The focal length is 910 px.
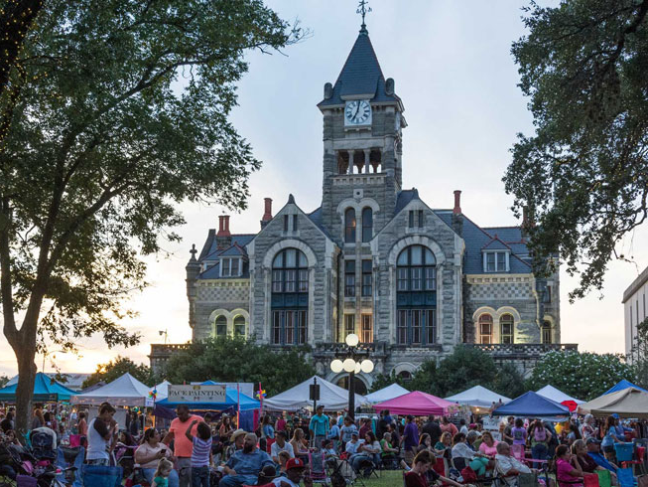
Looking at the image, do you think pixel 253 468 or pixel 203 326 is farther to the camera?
pixel 203 326

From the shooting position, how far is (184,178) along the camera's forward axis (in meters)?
22.6

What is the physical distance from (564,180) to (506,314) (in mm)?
38558

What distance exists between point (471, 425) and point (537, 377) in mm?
15535

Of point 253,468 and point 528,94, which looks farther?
point 528,94

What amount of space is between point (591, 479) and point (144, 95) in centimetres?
1395

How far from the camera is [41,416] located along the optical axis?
81.4ft

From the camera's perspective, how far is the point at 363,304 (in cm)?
5795

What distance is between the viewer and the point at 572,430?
80.3ft

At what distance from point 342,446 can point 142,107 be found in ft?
32.8

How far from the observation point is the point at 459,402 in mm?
34615

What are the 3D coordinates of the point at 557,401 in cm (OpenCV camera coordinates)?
(878, 592, 3409)

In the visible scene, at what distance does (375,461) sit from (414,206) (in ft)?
106

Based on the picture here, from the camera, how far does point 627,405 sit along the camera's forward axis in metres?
25.4

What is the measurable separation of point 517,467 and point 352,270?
1672 inches

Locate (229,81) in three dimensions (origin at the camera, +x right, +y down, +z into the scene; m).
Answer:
(-2.42, -4.16, 23.30)

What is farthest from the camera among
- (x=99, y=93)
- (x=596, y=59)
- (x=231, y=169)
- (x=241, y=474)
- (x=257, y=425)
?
(x=257, y=425)

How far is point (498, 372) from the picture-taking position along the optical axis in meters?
50.4

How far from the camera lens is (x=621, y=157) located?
18.0 metres

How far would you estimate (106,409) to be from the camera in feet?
47.1

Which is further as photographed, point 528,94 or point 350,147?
point 350,147

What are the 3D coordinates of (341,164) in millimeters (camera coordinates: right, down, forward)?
(1213, -5352, 61523)

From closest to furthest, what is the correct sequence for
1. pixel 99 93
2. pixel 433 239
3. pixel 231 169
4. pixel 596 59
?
pixel 596 59
pixel 99 93
pixel 231 169
pixel 433 239
